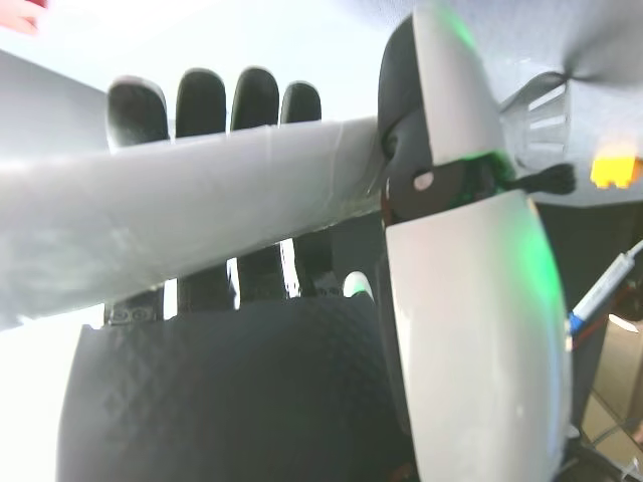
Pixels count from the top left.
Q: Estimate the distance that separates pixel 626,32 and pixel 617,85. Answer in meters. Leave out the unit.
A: 0.051
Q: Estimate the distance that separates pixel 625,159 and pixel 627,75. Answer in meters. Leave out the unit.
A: 0.151
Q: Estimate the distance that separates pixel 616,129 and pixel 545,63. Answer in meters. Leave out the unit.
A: 0.114
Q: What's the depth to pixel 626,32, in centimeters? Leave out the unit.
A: 12.4
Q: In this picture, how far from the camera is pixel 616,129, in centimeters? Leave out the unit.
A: 21.8
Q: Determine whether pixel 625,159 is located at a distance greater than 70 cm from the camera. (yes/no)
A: no
